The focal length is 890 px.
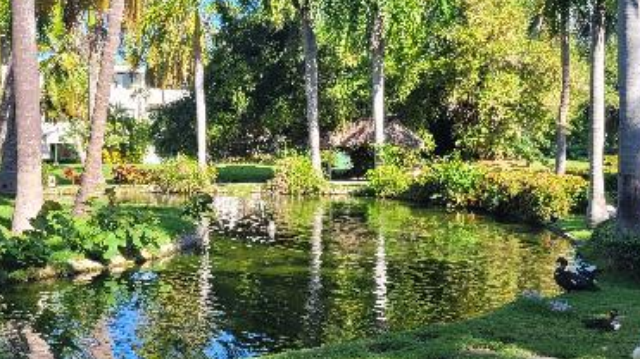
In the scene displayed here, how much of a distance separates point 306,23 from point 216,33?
616 inches

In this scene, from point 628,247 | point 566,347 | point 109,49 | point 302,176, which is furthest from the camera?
point 302,176

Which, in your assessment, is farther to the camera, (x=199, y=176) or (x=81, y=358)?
(x=199, y=176)

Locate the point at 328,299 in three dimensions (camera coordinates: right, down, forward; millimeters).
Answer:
(155, 2142, 15889)

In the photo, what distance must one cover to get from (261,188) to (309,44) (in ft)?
24.2

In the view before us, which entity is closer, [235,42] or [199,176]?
[199,176]

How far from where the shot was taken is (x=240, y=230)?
88.7ft

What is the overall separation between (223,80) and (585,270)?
1700 inches

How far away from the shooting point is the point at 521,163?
163ft

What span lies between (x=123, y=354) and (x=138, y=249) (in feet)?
28.8

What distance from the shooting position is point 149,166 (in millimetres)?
48249

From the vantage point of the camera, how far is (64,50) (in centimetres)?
5273

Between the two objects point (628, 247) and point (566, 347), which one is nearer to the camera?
point (566, 347)

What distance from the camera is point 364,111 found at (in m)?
50.9

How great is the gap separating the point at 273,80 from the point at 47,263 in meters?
38.0

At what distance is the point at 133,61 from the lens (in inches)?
2293

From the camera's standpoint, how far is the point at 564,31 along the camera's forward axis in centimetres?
2842

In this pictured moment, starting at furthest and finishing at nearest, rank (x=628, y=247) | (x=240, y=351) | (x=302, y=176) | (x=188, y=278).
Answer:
(x=302, y=176), (x=188, y=278), (x=628, y=247), (x=240, y=351)

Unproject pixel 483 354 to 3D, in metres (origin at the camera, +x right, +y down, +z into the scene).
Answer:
(1.86, 1.99, 10.00)

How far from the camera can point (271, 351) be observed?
40.0ft

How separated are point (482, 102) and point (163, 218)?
2349 centimetres

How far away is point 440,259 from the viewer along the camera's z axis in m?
20.9

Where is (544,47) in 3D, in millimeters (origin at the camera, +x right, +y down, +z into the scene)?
(11559, -6798, 45938)
